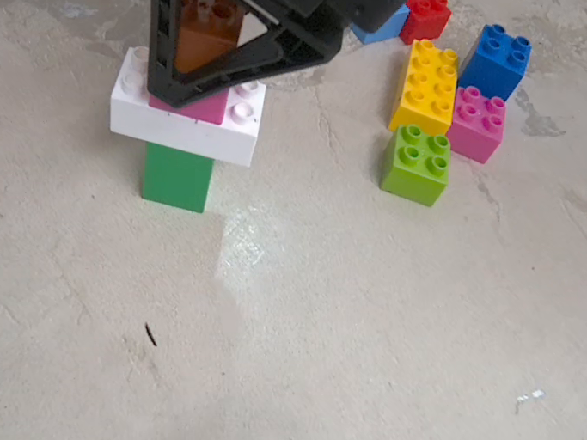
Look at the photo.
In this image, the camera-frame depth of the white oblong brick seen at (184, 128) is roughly 9.9 in.
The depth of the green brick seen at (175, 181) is 10.9 in.
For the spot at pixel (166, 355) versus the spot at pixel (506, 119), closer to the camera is the spot at pixel (166, 355).
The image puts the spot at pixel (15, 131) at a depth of 11.4 in.
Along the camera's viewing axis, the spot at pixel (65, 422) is 8.5 in out.
